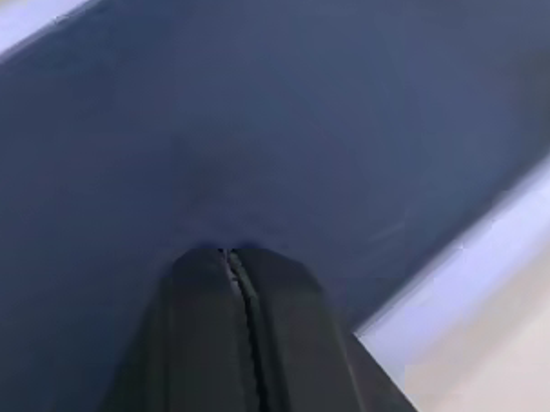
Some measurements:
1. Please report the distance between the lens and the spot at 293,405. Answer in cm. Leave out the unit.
6
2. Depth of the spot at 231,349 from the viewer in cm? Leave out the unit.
7
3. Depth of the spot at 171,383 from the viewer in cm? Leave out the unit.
6
